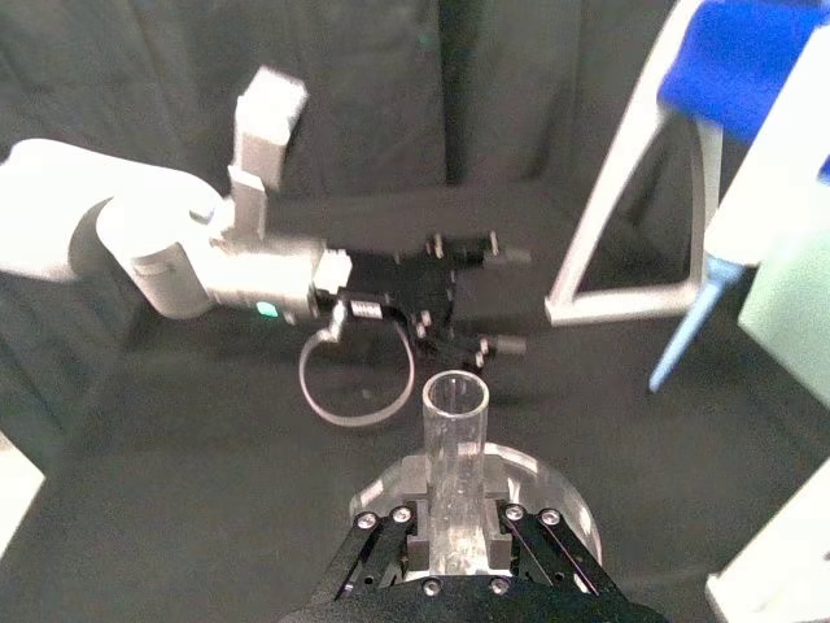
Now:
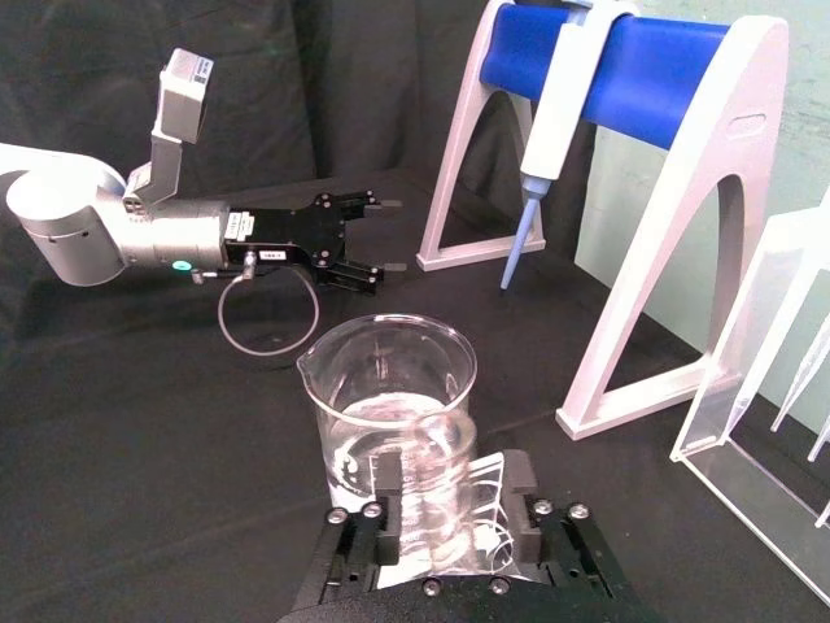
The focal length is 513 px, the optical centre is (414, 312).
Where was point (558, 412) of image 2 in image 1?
[710, 580]
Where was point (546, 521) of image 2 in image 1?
on the gripper
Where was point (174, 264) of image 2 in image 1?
[259, 307]
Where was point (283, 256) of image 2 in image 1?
[379, 313]
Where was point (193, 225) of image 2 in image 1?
[282, 266]
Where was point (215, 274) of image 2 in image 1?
[305, 320]
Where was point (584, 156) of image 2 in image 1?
hidden
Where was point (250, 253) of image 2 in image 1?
[341, 308]
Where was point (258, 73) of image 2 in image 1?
[395, 71]
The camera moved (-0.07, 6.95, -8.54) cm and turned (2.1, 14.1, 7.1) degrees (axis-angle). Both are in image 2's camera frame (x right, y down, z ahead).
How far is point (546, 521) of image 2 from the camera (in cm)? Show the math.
In image 1: it moves with the camera, so can't triangulate
Depth by eye: about 13.5 cm
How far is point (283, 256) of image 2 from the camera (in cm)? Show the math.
In image 1: (379, 313)
Lens distortion: small
With the camera's turn undone = (379, 313) rotated by (-2.1, -14.1, -7.1) degrees = (249, 345)
Shift in y = 345 - 256 = 89 px
Pixels from centre = 345 - 312 = 33 px
Depth = (focal length * move down - pixels from centre * move ahead) / shift = (513 * 6.95 - 33 * (-8.54)) / 89 = (3565.35 - (-281.82)) / 89 = 3847.17 / 89 = 43.2 cm
